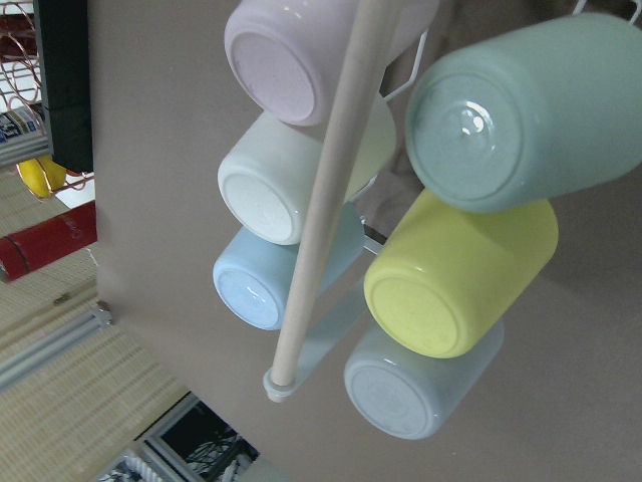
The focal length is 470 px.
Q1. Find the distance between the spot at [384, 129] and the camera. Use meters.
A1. 0.256 m.

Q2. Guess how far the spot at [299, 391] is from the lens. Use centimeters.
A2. 58.3 cm.

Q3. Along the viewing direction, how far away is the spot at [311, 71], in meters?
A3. 0.184 m.

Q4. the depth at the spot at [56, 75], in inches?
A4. 20.3 in.

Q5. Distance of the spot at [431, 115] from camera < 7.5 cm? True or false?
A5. False.

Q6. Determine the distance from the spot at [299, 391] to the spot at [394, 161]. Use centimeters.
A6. 34.2 cm.

